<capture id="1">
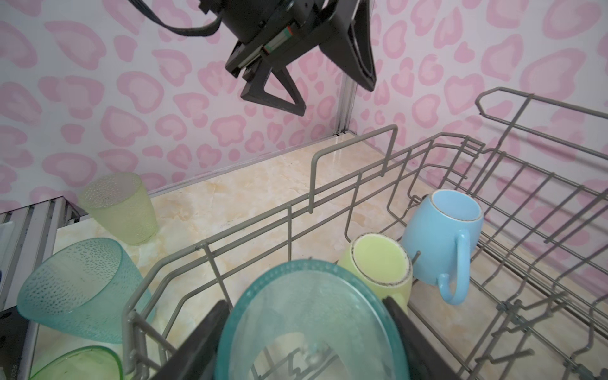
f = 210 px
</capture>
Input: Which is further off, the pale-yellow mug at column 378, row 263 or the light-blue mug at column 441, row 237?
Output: light-blue mug
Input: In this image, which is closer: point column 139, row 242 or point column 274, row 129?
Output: point column 139, row 242
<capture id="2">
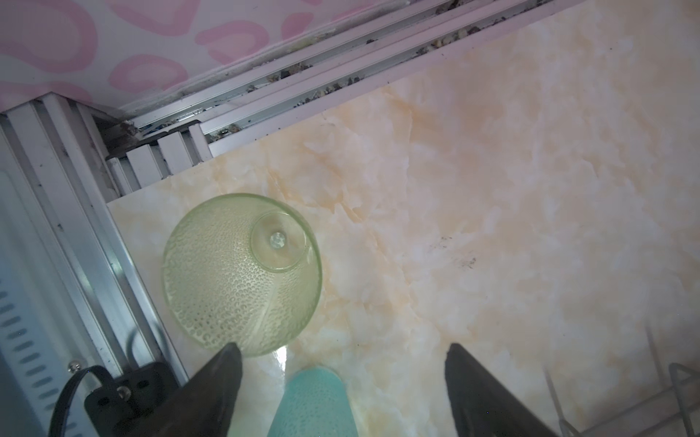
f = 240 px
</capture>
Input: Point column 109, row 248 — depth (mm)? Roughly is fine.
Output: 209
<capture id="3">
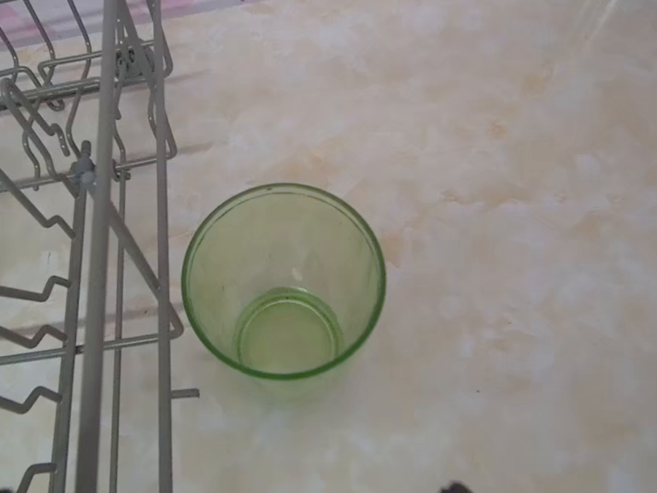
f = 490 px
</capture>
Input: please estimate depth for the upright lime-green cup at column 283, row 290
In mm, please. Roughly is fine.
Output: 289
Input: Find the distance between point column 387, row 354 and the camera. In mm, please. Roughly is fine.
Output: 284
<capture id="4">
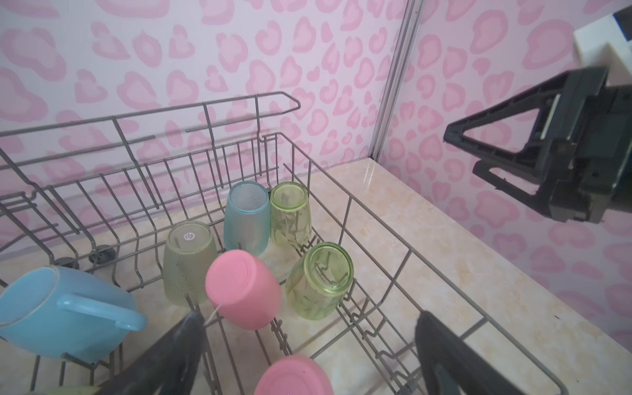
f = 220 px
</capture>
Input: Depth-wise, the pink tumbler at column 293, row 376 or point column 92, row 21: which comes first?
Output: pink tumbler at column 293, row 376
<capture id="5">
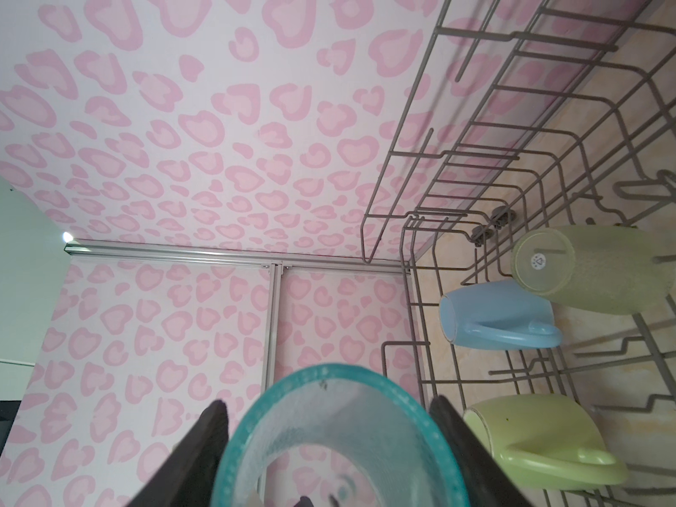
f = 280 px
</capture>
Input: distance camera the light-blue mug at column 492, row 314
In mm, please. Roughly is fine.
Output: 334
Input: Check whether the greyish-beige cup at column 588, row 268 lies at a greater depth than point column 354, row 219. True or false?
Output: False
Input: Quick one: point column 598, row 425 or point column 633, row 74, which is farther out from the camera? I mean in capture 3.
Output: point column 633, row 74
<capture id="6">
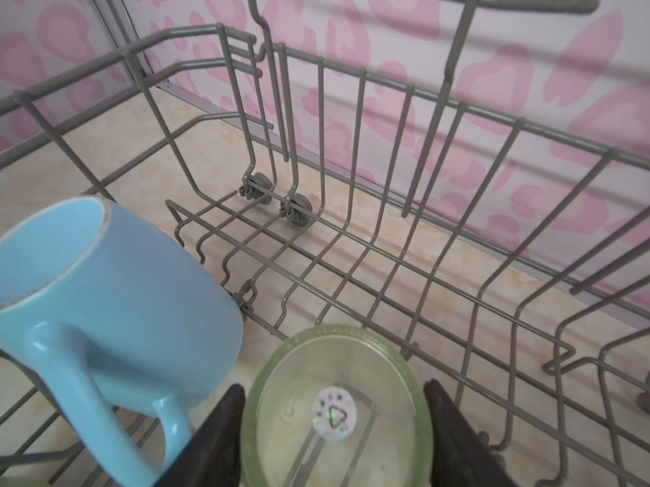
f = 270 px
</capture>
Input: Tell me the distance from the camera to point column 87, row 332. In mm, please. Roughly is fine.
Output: 105
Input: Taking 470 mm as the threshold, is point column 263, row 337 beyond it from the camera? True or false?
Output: False
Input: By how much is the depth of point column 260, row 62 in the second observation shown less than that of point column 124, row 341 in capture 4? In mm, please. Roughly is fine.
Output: 63
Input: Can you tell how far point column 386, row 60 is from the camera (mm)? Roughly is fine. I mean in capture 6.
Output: 259
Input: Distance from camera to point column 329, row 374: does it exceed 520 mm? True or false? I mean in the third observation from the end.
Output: False
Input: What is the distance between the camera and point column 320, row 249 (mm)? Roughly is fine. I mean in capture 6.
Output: 272
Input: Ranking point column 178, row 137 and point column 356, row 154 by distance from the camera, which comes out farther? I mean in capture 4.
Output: point column 356, row 154
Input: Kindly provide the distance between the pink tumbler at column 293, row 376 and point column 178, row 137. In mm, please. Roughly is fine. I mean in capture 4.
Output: 467
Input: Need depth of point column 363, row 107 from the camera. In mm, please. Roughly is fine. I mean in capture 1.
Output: 658
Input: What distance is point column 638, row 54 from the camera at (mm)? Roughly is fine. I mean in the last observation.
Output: 170
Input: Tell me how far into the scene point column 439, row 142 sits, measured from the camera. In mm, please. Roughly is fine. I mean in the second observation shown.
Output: 218
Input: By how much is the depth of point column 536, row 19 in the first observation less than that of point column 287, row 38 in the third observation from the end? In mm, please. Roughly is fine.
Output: 141
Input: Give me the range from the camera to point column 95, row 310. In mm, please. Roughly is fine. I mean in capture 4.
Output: 234
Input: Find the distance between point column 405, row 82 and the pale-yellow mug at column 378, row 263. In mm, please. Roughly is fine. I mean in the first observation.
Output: 490
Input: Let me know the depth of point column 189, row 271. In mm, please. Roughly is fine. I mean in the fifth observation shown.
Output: 781
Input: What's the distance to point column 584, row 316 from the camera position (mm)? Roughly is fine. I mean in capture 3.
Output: 301
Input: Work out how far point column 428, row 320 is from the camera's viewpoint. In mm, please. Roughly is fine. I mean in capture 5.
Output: 714
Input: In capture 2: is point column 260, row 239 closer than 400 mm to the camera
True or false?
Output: True
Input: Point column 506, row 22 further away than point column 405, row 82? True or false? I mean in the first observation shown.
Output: False
